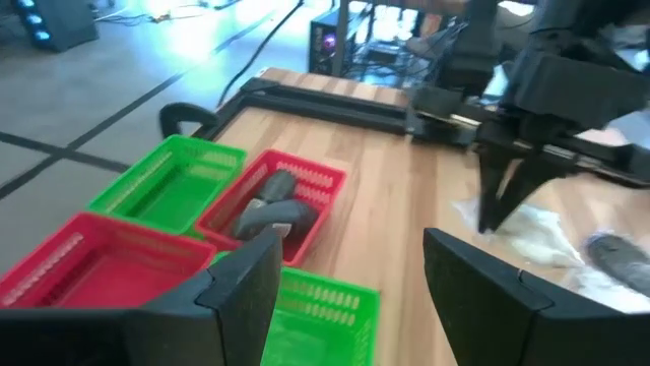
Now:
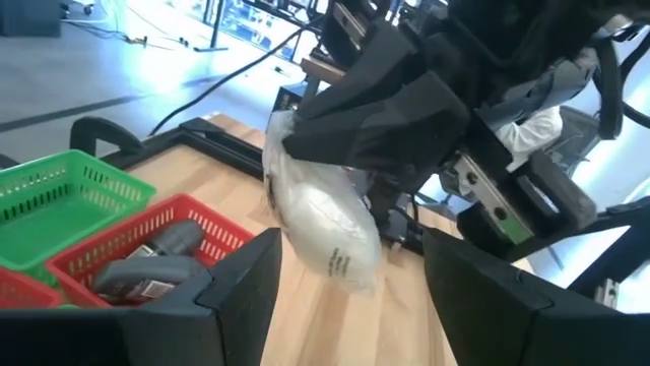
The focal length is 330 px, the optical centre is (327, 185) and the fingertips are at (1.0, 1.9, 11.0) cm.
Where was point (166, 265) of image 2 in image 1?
[278, 210]
